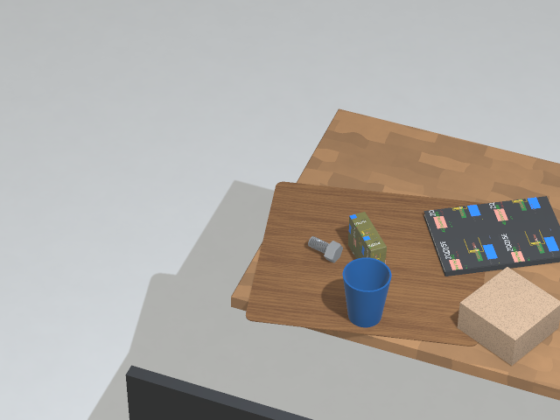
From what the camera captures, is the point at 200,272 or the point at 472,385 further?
the point at 200,272

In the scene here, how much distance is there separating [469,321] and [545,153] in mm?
1527

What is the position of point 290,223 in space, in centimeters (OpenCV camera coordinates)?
(1.9, 2.4, 300.5)

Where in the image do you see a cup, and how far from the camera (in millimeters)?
(366, 290), 2752 millimeters

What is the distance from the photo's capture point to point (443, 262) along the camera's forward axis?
2919 mm

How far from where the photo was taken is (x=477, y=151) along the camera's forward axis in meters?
3.151

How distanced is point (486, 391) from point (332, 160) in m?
0.798

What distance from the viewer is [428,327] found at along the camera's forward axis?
2824 millimetres

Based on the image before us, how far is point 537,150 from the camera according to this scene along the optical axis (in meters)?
4.252

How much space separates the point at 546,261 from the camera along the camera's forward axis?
293.0 cm

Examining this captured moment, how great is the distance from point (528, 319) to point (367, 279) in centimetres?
27.1

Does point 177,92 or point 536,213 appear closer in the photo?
point 536,213

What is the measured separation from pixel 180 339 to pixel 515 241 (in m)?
1.055

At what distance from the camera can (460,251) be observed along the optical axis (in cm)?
293.8

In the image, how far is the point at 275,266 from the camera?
2.927m

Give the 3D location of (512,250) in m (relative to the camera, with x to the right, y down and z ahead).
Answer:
(0.395, 0.069, 2.940)

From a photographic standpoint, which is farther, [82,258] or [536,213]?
[82,258]

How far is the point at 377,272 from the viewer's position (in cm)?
281.5

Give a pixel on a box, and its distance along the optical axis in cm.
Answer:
(509, 315), 276.1 cm
